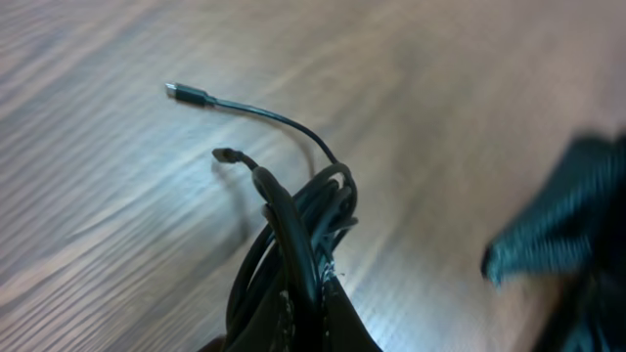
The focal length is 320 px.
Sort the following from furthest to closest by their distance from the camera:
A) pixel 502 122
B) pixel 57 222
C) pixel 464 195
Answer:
pixel 502 122 > pixel 464 195 > pixel 57 222

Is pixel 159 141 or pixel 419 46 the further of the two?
pixel 419 46

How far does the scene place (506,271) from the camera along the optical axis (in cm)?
12.7

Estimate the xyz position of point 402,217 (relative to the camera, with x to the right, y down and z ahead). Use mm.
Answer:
(83, 38, 297)

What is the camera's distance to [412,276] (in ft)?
0.96

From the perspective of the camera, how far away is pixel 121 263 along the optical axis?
221mm

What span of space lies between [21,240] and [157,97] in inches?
5.13

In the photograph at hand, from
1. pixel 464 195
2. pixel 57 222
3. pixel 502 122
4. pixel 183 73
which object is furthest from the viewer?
pixel 502 122

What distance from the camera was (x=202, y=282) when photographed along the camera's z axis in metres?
0.23

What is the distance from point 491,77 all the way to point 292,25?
23.3cm

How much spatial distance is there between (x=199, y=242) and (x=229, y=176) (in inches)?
2.15

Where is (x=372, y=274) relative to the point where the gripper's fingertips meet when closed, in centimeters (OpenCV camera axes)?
(5.2, 5.2, 18.4)

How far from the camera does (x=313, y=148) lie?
278mm

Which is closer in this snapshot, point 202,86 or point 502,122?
point 202,86

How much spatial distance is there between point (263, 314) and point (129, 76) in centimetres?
23.9

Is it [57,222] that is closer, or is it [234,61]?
[57,222]

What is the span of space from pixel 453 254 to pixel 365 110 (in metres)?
0.17

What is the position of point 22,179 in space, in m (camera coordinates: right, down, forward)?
(-0.194, 0.002, 0.209)

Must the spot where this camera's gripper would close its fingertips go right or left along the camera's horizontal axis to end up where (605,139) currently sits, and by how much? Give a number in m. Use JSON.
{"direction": "right", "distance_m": 0.123}

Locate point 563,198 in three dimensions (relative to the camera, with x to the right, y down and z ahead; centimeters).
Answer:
(9.7, 0.9, 12.2)

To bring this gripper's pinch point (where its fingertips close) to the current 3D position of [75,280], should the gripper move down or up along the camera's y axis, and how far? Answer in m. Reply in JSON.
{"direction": "down", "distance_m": 0.036}

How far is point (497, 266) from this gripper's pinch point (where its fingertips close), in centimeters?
7.7

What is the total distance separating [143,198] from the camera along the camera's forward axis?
0.756ft

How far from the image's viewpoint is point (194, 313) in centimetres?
23.0

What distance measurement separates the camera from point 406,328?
0.28 m

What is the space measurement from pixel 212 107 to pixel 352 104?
12.5cm

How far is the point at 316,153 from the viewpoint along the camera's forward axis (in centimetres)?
27.8
